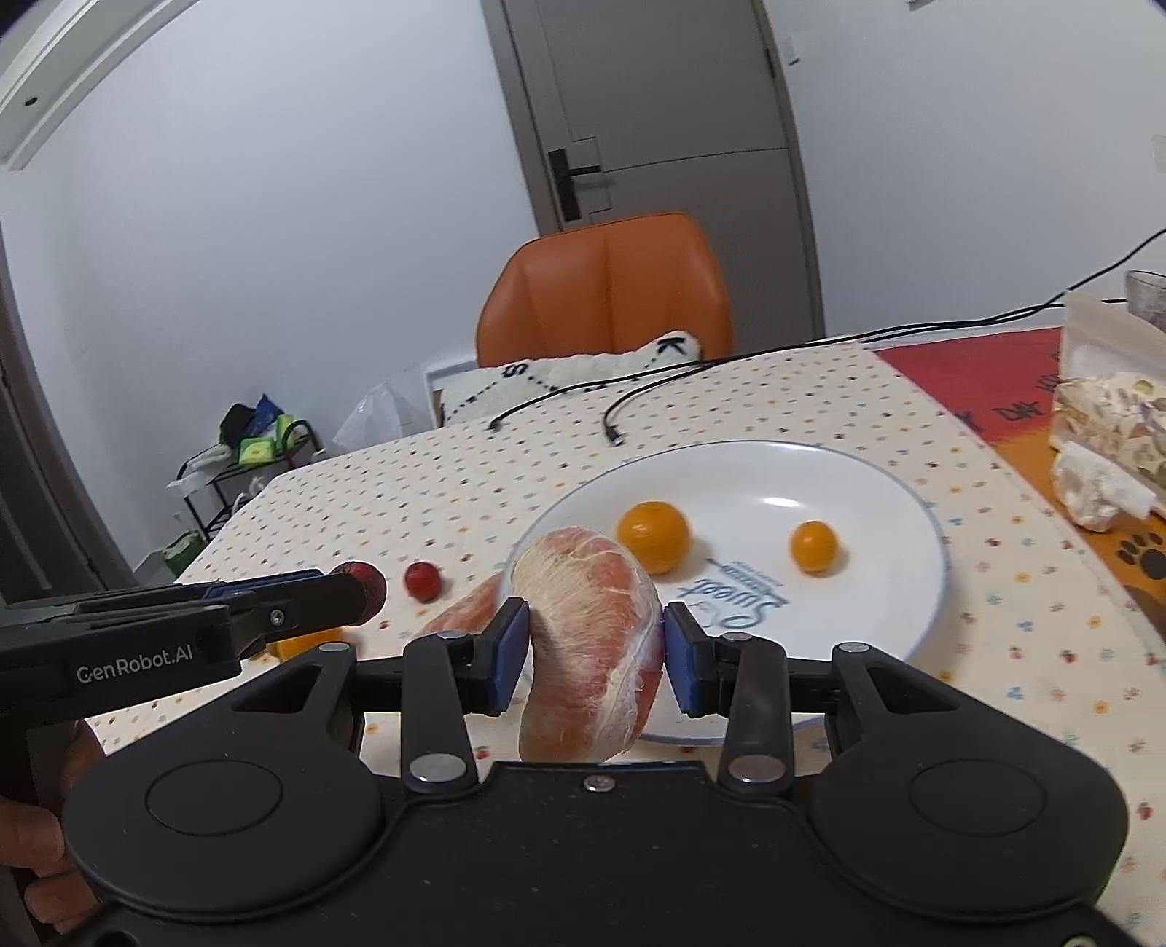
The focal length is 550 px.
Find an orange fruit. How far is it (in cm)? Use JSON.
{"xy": [654, 530], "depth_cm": 27.5}
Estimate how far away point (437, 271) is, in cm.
164.7
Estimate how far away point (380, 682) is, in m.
0.08
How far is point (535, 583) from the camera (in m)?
0.15
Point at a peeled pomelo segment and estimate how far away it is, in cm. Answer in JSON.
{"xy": [597, 636], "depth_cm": 12.5}
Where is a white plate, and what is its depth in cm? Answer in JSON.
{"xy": [742, 494], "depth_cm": 31.4}
